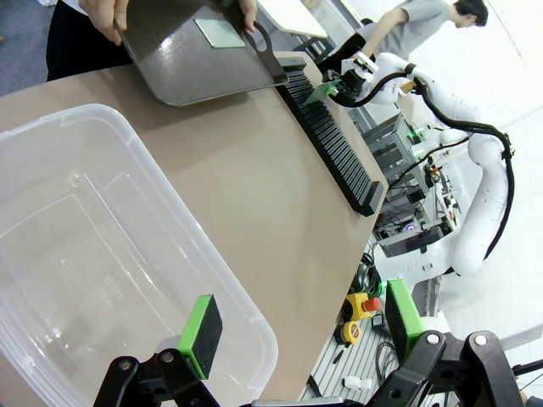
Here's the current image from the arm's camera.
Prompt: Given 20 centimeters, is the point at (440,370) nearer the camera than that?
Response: Yes

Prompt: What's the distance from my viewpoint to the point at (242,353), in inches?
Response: 13.0 inches

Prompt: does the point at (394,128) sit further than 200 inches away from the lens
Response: No

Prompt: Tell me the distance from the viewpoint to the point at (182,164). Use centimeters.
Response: 45.4 centimeters

